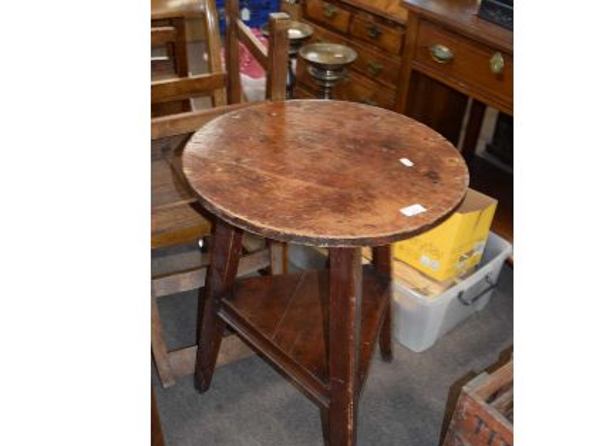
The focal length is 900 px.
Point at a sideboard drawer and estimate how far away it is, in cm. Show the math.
Pixel: (465, 63)
Opposite edges: (417, 39), (512, 88)
Size in pixels = √((512 - 417)² + (88 - 39)²) = 107 px
Actual size ≈ 27.3 cm
Distance = focal length · actual size / size in pixels = 900 · 27.3 / 107 = 229.6 cm
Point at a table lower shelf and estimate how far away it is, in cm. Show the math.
Pixel: (302, 323)
Opposite edges: (219, 311), (377, 334)
Size in pixels = √((377 - 219)² + (334 - 311)²) = 160 px
Actual size ≈ 33.4 cm
Distance = focal length · actual size / size in pixels = 900 · 33.4 / 160 = 187.9 cm
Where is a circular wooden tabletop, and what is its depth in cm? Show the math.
Pixel: (325, 173)
Opposite edges: (182, 162), (467, 182)
Size in pixels = √((467 - 182)² + (182 - 162)²) = 286 px
Actual size ≈ 53.1 cm
Distance = focal length · actual size / size in pixels = 900 · 53.1 / 286 = 167.1 cm
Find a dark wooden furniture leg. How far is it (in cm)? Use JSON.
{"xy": [343, 378], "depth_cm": 169.4}
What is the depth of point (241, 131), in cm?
178.7
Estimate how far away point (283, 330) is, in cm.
185.6
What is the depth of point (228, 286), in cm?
191.8
